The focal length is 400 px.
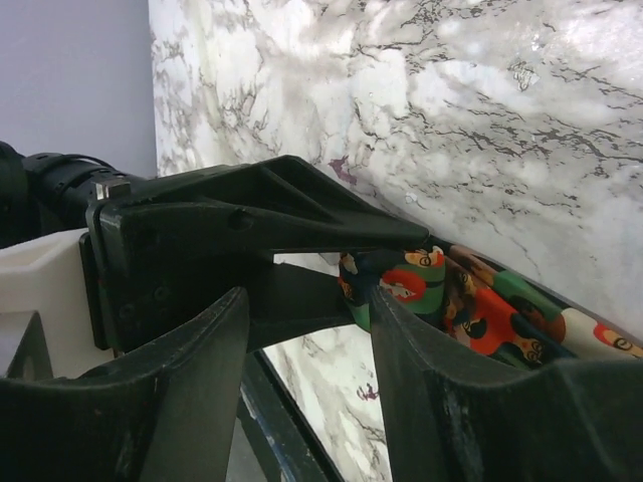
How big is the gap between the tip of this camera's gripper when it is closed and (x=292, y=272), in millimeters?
65

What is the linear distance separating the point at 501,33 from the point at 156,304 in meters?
0.160

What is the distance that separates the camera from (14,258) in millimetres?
126

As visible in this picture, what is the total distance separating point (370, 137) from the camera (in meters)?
0.202

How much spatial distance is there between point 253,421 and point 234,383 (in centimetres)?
34.8

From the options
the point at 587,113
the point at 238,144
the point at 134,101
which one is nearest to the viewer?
the point at 587,113

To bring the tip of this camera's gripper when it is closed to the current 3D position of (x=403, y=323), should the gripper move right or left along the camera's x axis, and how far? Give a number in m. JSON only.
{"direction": "right", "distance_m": 0.027}

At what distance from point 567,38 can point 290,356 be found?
0.280 metres

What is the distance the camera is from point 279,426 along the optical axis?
373 millimetres

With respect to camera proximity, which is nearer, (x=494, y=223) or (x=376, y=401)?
(x=494, y=223)

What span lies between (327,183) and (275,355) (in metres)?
0.216

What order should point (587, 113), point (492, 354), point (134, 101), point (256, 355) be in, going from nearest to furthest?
point (587, 113), point (492, 354), point (256, 355), point (134, 101)

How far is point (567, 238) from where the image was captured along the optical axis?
5.03 inches

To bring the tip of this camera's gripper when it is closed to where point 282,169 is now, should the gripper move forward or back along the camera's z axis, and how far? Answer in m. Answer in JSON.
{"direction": "forward", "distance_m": 0.045}

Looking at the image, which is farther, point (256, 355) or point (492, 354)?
point (256, 355)

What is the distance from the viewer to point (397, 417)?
8.9 centimetres

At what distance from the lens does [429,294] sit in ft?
0.517

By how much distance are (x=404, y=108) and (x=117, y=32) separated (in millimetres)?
621

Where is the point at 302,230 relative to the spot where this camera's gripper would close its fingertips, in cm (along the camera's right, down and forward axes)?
(-0.2, -2.5, 0.4)

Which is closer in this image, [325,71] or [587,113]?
[587,113]

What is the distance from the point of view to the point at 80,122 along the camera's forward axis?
2.122 ft

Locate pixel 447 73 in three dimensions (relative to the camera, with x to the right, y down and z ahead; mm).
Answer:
(49, -68, 157)

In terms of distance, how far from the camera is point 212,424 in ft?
0.313

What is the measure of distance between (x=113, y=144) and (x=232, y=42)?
0.465 meters

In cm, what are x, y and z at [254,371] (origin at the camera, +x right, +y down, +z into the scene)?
(-7.2, 13.3, 40.8)

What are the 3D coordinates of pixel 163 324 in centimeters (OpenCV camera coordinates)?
(-6.5, 3.3, 15.8)

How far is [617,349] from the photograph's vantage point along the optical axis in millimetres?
115
